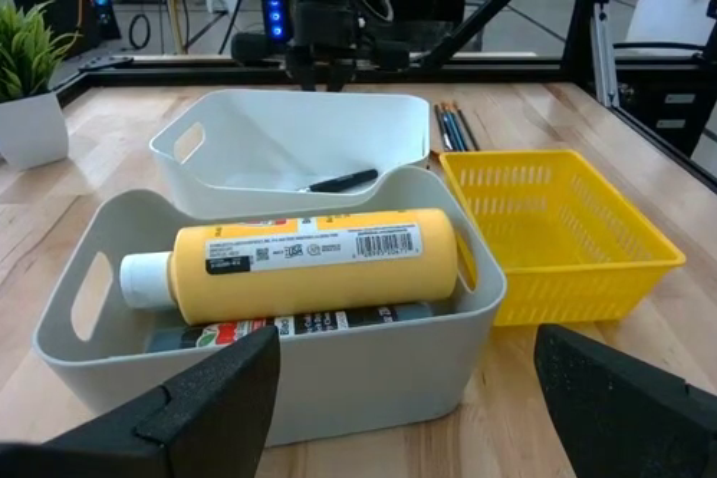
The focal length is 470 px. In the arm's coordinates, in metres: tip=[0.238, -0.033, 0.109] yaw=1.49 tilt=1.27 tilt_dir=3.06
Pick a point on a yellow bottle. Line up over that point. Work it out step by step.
Yellow bottle: pixel (288, 266)
Where the gripper would land: below the image
Offset right in the image ≈ -0.048 m
Offset up in the image ≈ 0.098 m
Image right, in the arm's axes = (cos(yaw), sin(yaw)) = (cos(1.49), sin(1.49)) = (0.081, 0.997)
Image up, in the arm's axes = (-sin(yaw), cos(yaw)) = (-0.997, 0.081)
Move = offset right × image right + offset up × image up = -0.048 × (0.081, 0.997) + 0.098 × (-0.997, 0.081) = (-0.102, -0.040) m
Target = tip + move = (0.238, -0.033) + (-0.102, -0.040) = (0.136, -0.073) m
Length of the move = √((-0.102)² + (-0.040)²) = 0.110 m
Lined up before the move (within 0.02 m)? 0.110 ≥ 0.02, so no
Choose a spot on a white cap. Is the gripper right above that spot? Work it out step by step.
White cap: pixel (144, 266)
Where the gripper would land: below the image
Offset right in the image ≈ -0.120 m
Offset up in the image ≈ 0.104 m
Image right, in the arm's axes = (cos(yaw), sin(yaw)) = (cos(1.49), sin(1.49)) = (0.081, 0.997)
Image up, in the arm's axes = (-sin(yaw), cos(yaw)) = (-0.997, 0.081)
Move = offset right × image right + offset up × image up = -0.120 × (0.081, 0.997) + 0.104 × (-0.997, 0.081) = (-0.113, -0.111) m
Target = tip + move = (0.238, -0.033) + (-0.113, -0.111) = (0.125, -0.144) m
Length of the move = √((-0.113)² + (-0.111)²) = 0.158 m
Lined up (within 0.02 m)? 0.158 ≥ 0.02, so no
